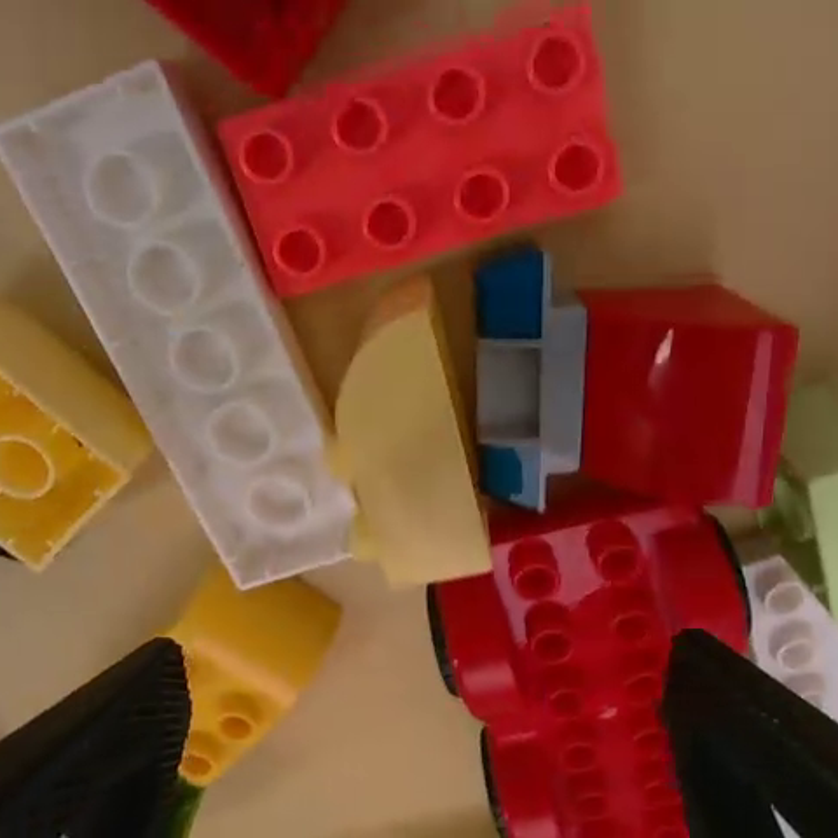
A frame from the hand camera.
How far past the fingertips, in the pointing direction, is the red brick at pixel x=419, y=156, in centimeters? Leave out the unit. -> 5.5
If the gripper moves 6 cm in the direction it points, is it still short of the yellow curved brick at pixel x=411, y=439, or not? Return a boolean. -> False
Is the target, the orange-yellow brick at pixel x=250, y=664, left or right of where the fingers are? -> left
where's the long white brick at pixel x=175, y=315 from the tool tip, lateral vertical and depth
[centimeters] Leave out the unit. Positive means right and down and forward. -> -4.8, -3.5, 5.5
Give me the in-plane correction for aiming the gripper at the red brick at pixel x=419, y=156. [centimeters] Leave out the unit. Positive means right and down. -> -0.1, -6.3
Sideways distance, fingertips to the yellow curved brick at pixel x=411, y=439, in centimeters? Leave out the unit. Use signs: + is right. -> -0.3
How much up or down, in gripper terms, separates the jaws' aim from the yellow curved brick at pixel x=411, y=439, in centimeters? Leave out the unit. Count down as positive. -> -1.8
What's the planar correction from the current tool axis to the yellow two-stud brick at pixel x=0, y=421, in centimeters? Leave out the unit. Count right and down as positive. -> -8.0, -1.7
